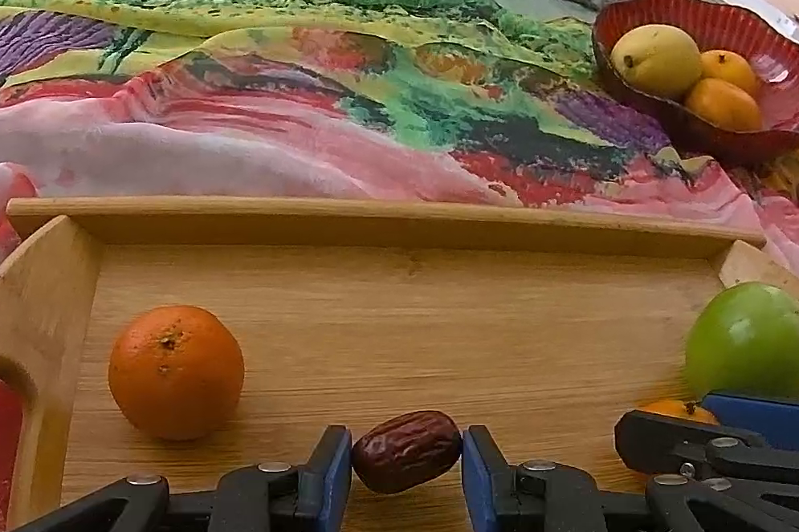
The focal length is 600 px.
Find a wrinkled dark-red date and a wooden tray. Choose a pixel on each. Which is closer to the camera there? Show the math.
Wrinkled dark-red date: at (406, 452), depth ≈ 14.1 cm
Wooden tray: at (382, 220), depth ≈ 23.6 cm
Comparison: 14.1 < 23.6
Closer to the camera: wrinkled dark-red date
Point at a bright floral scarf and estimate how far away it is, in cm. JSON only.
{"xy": [254, 111], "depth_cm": 30.9}
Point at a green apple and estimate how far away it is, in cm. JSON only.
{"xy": [753, 342], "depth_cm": 19.0}
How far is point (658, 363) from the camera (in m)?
0.23
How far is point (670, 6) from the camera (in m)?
0.48
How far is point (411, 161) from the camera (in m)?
0.30
